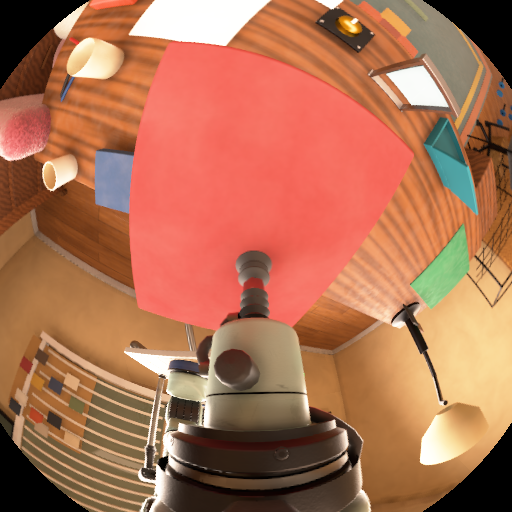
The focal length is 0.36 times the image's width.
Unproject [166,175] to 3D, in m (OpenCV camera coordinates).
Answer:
(-0.049, -0.044, 0.087)

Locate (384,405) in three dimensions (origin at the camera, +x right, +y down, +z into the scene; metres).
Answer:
(1.715, 1.996, 1.437)

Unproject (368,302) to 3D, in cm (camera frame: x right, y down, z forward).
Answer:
(51.0, 21.1, 70.9)

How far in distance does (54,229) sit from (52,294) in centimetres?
77.2

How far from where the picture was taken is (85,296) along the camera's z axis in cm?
131.2

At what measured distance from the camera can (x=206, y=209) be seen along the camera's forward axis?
100 millimetres

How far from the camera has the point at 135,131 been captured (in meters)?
0.306

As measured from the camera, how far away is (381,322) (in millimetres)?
2189

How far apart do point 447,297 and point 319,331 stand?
1.872 m

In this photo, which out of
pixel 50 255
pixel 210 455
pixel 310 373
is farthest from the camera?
pixel 310 373

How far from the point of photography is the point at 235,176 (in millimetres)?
90

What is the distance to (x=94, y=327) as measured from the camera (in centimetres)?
119.4

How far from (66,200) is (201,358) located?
213.0 centimetres

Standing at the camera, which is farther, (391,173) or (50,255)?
(50,255)

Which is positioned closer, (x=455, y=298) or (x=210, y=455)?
(x=210, y=455)

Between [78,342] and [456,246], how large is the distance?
278.5cm

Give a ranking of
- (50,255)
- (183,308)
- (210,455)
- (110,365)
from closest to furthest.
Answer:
(210,455) → (183,308) → (110,365) → (50,255)

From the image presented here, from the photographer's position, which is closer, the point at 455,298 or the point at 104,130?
the point at 104,130

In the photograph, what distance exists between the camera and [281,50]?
211 mm

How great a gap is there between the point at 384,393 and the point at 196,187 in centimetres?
297.6

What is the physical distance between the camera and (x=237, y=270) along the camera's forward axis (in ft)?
0.416

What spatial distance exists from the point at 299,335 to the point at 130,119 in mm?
2636

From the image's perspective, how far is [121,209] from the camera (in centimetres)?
39.4
